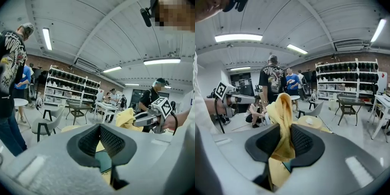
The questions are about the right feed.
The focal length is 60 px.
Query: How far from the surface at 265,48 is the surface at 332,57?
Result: That's roughly 3.32 metres.
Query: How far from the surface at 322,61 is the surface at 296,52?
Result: That's roughly 1.72 metres.
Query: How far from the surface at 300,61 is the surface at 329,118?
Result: That's roughly 4.21 metres.
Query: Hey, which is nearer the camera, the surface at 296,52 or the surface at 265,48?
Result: It looks like the surface at 265,48 is nearer.
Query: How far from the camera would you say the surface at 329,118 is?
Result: 1.68 metres or so.
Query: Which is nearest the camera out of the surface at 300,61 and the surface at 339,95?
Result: The closer one is the surface at 339,95.
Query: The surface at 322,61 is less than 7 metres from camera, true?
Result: yes
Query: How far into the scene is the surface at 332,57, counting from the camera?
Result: Roughly 2.33 metres.
